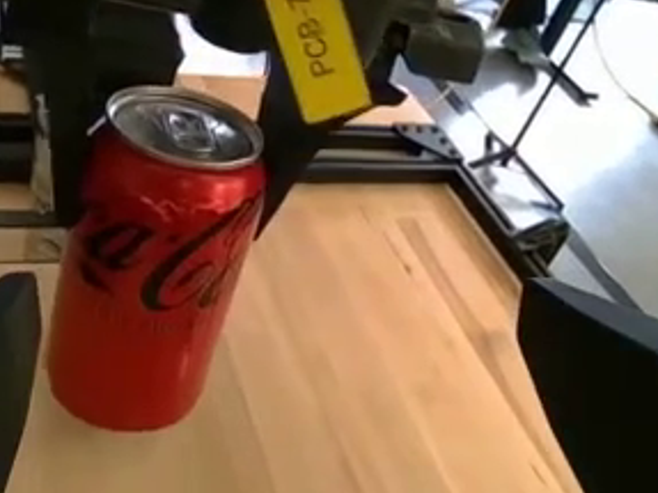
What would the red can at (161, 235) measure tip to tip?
12.9 cm.
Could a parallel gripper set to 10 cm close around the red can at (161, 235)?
Yes.
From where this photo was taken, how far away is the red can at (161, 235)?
23.6 cm.
